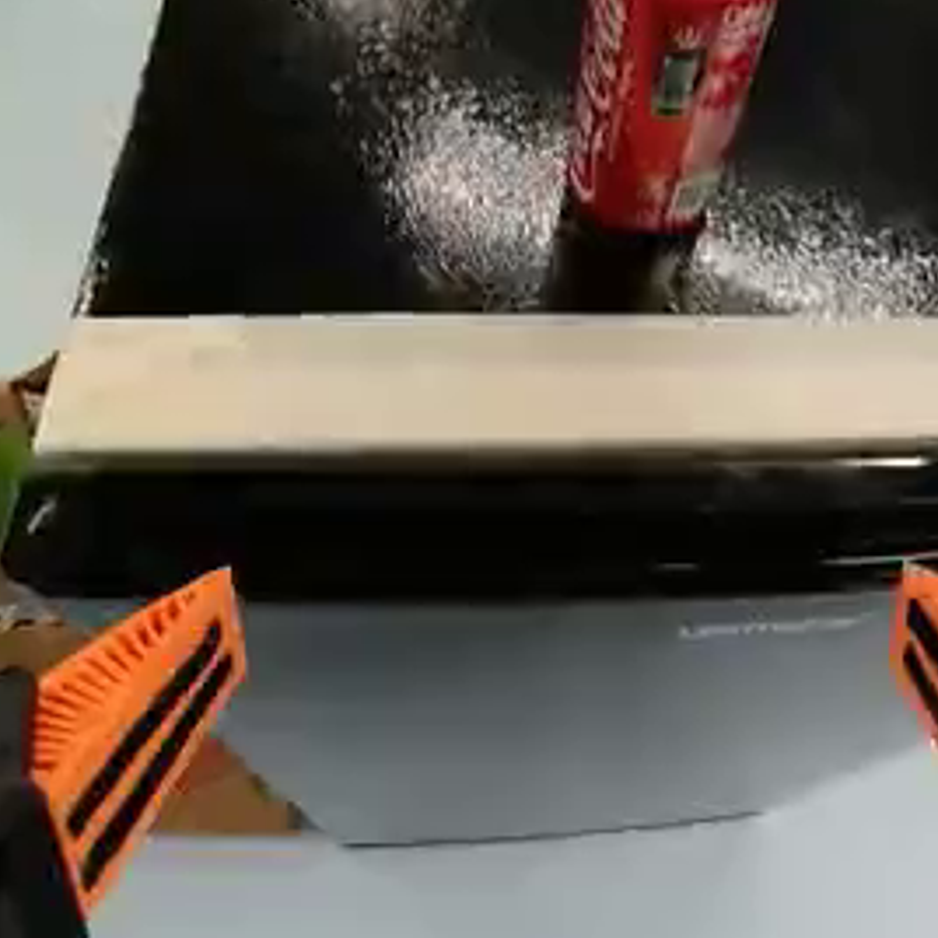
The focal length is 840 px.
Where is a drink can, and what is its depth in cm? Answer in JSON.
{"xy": [684, 50], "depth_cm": 24.8}
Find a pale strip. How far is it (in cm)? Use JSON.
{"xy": [670, 390], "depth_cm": 27.7}
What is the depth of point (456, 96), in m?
0.35
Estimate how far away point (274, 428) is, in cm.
25.6
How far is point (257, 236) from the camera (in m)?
0.30
